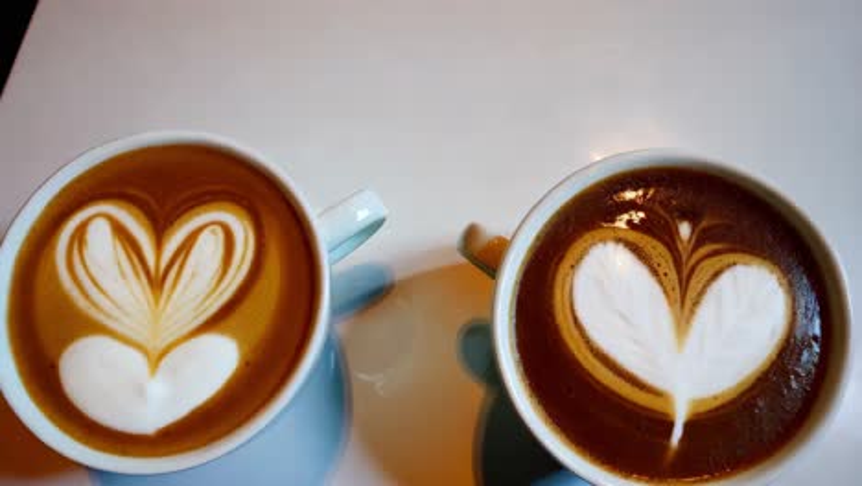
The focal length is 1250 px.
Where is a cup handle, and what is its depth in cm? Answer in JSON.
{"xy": [350, 223], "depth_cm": 36.6}
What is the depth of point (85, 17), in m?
0.455
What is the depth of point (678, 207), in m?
0.365
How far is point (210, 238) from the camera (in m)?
0.366
